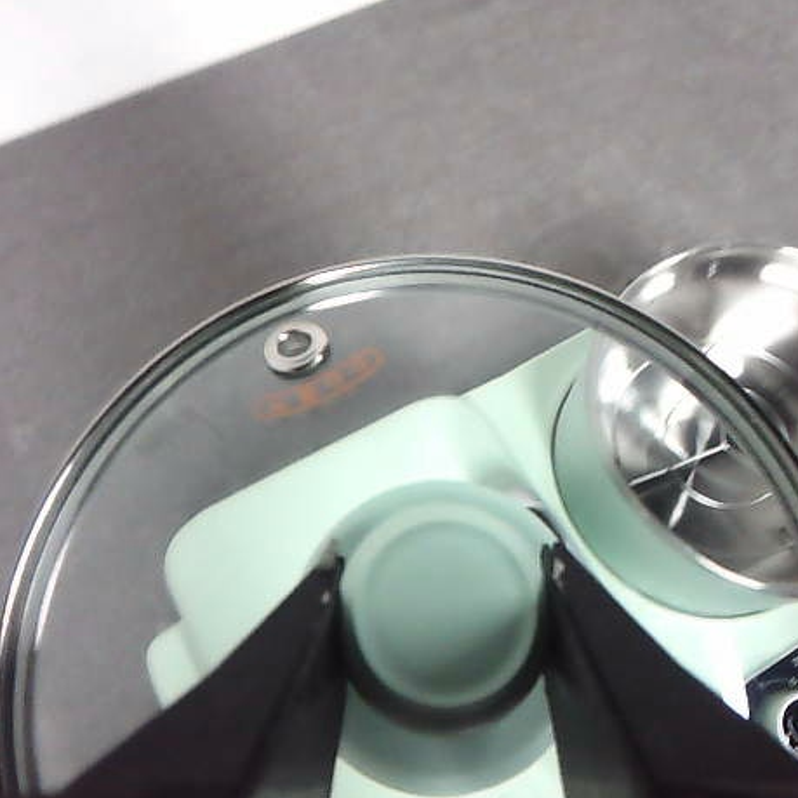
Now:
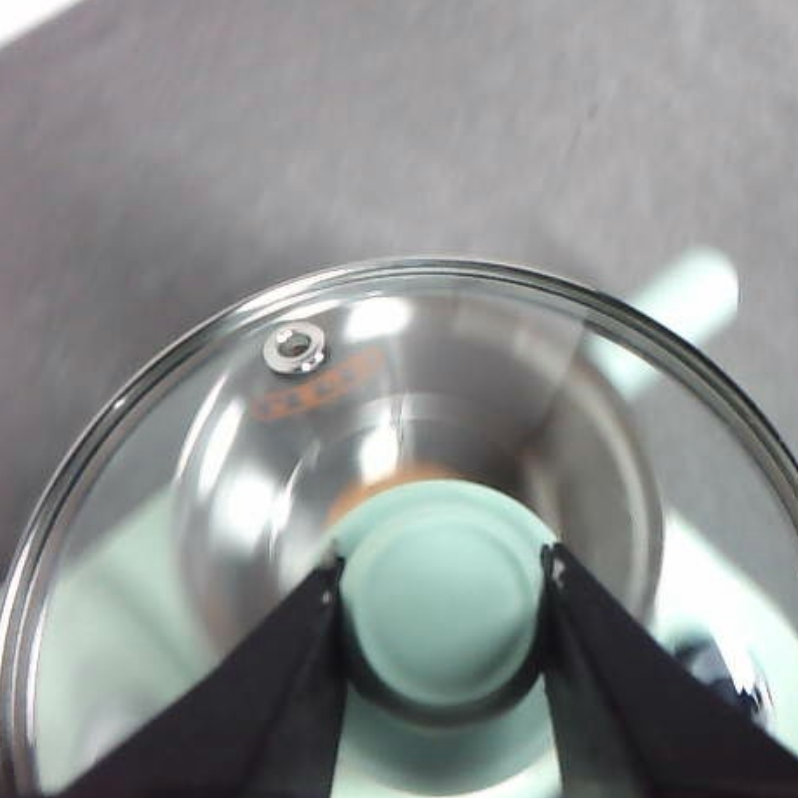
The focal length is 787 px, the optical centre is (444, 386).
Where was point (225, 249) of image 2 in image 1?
[551, 198]
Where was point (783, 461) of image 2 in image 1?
moved
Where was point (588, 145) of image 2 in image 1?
out of view
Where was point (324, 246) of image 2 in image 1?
[632, 213]
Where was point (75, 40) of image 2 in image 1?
[454, 3]
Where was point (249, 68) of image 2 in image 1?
[591, 55]
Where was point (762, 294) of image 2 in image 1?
out of view
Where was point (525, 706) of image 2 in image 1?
moved
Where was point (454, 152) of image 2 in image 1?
[754, 159]
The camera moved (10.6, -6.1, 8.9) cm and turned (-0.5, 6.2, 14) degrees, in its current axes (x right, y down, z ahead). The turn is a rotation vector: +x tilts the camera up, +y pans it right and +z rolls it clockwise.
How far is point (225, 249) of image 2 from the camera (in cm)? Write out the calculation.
In image 1: (551, 198)
Lens distortion: small
Without the rotation = (551, 198) rotated by (0.5, -6.2, -14) degrees = (417, 182)
Shift in x = 417 − 225 = 192 px
Pixels from centre = 417 − 444 = -27 px
Depth = (focal length × move right − pixels from centre × move ahead) ÷ shift = (787 × 10.6 − (-27) × 8.9) ÷ 192 = (8342.2 − (-240.3)) ÷ 192 = 8582.5 ÷ 192 = 44.7 cm
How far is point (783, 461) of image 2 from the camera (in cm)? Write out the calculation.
In image 1: it moved, so can't triangulate
Depth ≈ 16.4 cm
